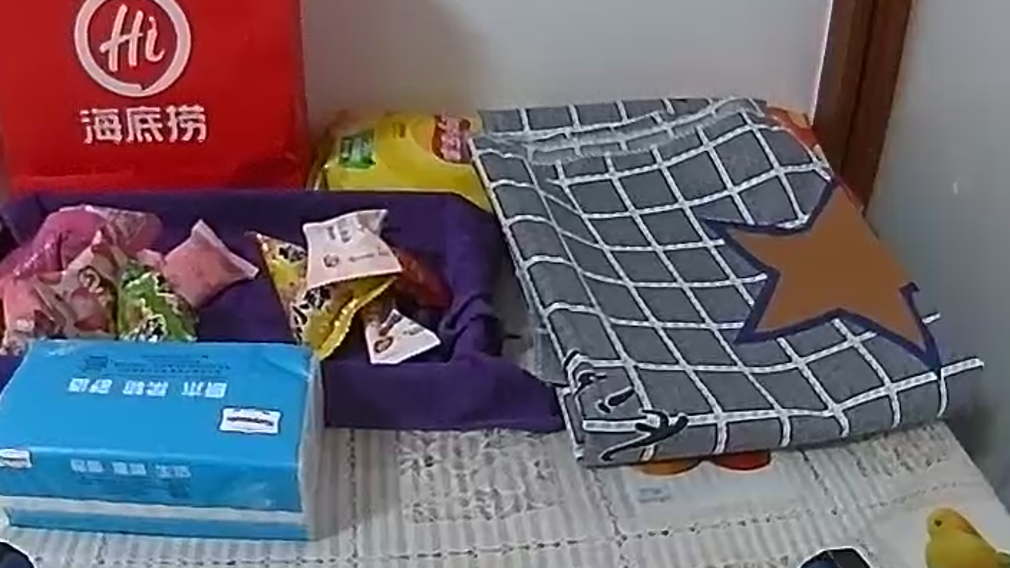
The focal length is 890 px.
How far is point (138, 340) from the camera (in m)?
0.48
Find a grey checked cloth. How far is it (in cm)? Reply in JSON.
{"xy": [609, 198], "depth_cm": 62.4}
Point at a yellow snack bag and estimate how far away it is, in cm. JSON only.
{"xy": [400, 147], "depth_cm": 66.7}
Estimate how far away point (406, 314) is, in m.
0.53
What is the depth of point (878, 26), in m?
0.65
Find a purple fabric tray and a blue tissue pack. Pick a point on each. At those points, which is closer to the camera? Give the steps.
Purple fabric tray: at (465, 386), depth: about 46.0 cm
Blue tissue pack: at (106, 432), depth: about 37.7 cm
Depths: 37.7 < 46.0
Closer: blue tissue pack
